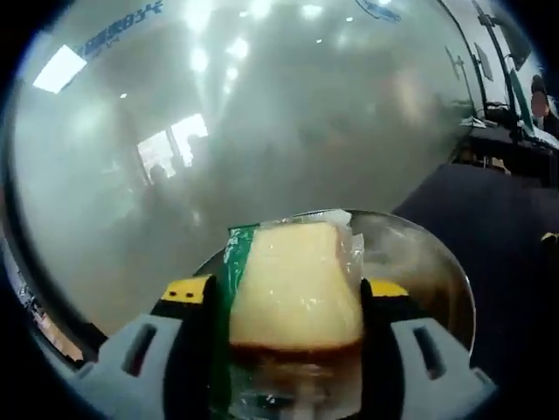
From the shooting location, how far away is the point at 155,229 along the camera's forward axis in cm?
20.4

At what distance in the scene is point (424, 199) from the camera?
14.62 inches

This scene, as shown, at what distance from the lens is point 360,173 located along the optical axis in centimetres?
32.0

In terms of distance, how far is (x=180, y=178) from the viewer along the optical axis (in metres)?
0.204

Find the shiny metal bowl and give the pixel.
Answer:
(437, 273)

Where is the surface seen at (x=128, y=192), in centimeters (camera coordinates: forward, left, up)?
(17.7, 20.3, 1.3)

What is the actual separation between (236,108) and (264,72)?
0.068 meters

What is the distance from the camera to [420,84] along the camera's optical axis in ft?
1.141

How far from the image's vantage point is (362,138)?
0.301 meters

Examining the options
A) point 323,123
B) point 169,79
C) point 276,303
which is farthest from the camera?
point 323,123

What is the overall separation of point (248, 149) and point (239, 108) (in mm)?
55

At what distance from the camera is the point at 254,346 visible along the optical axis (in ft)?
0.235

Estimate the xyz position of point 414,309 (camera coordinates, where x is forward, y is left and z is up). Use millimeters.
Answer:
(62, -63, -52)

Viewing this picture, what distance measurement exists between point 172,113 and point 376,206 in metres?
0.402

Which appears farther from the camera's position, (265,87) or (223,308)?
(265,87)

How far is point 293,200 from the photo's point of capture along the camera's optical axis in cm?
27.7

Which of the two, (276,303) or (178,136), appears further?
(178,136)

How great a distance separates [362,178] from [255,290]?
29.7 cm
